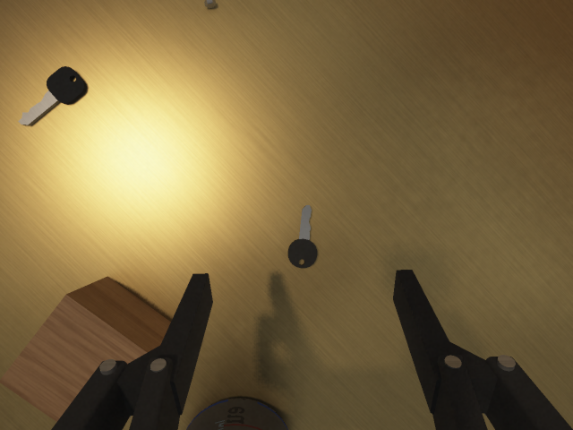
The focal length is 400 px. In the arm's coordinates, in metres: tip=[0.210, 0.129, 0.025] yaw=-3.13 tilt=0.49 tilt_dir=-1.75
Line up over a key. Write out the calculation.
Key: at (303, 243)
Spot straight below the gripper: (286, 257)
Gap right in the image ≈ 0.011 m
Gap up in the image ≈ 0.010 m
Image right, in the arm's axes = (cos(yaw), sin(yaw)) = (cos(-3.13), sin(-3.13)) = (-1.000, -0.012)
Image up, in the arm's axes = (-sin(yaw), cos(yaw)) = (0.012, -1.000)
Move = gap right · image right + gap up · image up = 0.011 · (-1.000, -0.012) + 0.010 · (0.012, -1.000) = (-0.011, -0.010) m
Goal = tip + move = (0.210, 0.129) + (-0.011, -0.010) = (0.199, 0.119) m
Length of the move = √((-0.011)² + (-0.010)²) = 0.015 m
Lined up already (within 0.02 m)? 0.015 < 0.02, so yes
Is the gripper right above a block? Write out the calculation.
Block: at (82, 344)
Spot straight below the gripper: (286, 257)
Gap right in the image ≈ -0.108 m
Gap up in the image ≈ -0.034 m
Image right, in the arm's axes = (cos(yaw), sin(yaw)) = (cos(-3.13), sin(-3.13)) = (-1.000, -0.012)
Image up, in the arm's axes = (-sin(yaw), cos(yaw)) = (0.012, -1.000)
Move = gap right · image right + gap up · image up = -0.108 · (-1.000, -0.012) + (-0.034) · (0.012, -1.000) = (0.108, 0.035) m
Goal = tip + move = (0.210, 0.129) + (0.108, 0.035) = (0.318, 0.164) m
Length of the move = √(0.108² + 0.035²) = 0.114 m
Lined up (within 0.02 m)? 0.114 ≥ 0.02, so no
